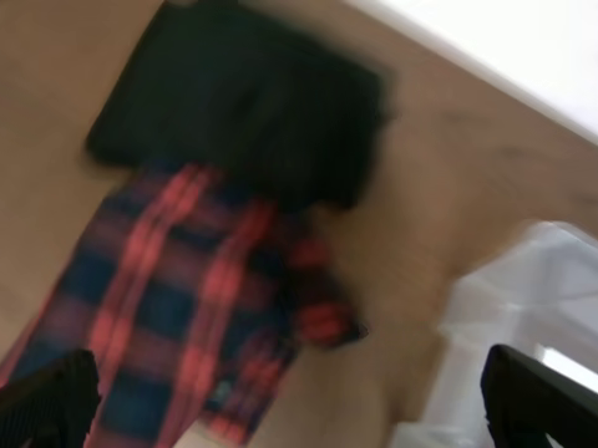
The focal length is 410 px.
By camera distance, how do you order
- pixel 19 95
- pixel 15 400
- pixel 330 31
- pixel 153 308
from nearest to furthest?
pixel 15 400 → pixel 153 308 → pixel 19 95 → pixel 330 31

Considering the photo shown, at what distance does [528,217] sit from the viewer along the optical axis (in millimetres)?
484

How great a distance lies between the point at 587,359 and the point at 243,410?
363mm

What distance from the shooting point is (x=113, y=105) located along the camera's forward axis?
398 mm

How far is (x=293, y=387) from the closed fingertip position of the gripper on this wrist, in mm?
308

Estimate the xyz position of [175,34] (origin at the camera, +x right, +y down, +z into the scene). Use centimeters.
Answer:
(-13.3, -20.3, 42.4)

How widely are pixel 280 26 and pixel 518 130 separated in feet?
1.055

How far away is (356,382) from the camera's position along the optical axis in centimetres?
39.1

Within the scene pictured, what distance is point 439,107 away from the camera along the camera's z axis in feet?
1.660

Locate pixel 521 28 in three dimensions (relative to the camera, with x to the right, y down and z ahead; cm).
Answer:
(26.2, -23.2, 48.6)

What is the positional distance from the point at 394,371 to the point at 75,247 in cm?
33.2

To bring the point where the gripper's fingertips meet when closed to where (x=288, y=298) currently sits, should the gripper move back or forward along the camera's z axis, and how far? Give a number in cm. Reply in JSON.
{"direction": "forward", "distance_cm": 28.4}

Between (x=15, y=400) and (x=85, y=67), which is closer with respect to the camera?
(x=15, y=400)

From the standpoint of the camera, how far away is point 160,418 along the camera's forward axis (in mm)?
341

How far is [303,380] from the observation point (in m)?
0.383

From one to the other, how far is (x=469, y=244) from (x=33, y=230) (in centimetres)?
45.2

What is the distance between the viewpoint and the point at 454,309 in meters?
0.432

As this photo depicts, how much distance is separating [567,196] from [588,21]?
7.62 inches

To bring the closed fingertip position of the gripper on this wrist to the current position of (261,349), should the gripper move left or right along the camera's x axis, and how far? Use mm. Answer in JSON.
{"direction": "left", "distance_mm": 30}

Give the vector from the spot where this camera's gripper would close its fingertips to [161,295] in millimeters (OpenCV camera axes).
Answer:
(-122, 32, 271)

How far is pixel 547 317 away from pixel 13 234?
1.807 feet

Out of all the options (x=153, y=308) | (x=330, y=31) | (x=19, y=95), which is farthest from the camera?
(x=330, y=31)

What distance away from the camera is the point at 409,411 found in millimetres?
392

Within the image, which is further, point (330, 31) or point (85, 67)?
point (330, 31)

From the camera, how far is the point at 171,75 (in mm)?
414

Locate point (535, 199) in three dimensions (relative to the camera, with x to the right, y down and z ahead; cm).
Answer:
(28.1, -2.9, 49.3)

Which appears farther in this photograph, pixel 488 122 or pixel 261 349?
pixel 488 122
